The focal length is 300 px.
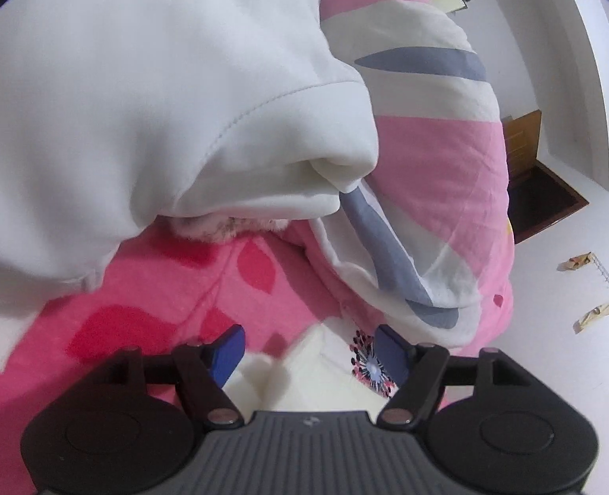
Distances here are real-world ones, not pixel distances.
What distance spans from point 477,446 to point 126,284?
0.162 meters

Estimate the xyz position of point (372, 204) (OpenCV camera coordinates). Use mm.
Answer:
(62, -39, 265)

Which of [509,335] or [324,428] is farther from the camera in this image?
[509,335]

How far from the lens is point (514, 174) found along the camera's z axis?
2.181 metres

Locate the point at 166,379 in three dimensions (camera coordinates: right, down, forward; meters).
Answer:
(-0.049, 0.045, 0.088)

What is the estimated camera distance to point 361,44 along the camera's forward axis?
0.732 ft

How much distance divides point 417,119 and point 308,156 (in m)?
0.183

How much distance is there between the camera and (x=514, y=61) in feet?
5.400

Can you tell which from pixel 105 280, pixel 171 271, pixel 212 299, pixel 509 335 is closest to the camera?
pixel 105 280

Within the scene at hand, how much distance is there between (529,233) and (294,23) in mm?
2383

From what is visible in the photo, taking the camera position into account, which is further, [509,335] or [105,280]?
[509,335]

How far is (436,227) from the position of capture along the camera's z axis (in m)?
0.268

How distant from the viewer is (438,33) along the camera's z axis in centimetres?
20.1

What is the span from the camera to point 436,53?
206 millimetres

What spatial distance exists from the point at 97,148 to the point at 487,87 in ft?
1.065

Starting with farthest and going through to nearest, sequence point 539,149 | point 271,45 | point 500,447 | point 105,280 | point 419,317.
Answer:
point 539,149, point 419,317, point 105,280, point 271,45, point 500,447

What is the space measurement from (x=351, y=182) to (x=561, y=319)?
1887 mm

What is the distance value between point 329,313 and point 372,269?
8.6cm

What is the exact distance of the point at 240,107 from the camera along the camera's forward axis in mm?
71

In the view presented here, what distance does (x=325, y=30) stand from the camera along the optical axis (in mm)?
228

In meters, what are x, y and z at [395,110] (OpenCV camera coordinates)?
(0.081, -0.125, 0.240)

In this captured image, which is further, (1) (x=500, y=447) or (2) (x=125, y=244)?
(2) (x=125, y=244)

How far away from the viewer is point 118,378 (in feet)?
0.255
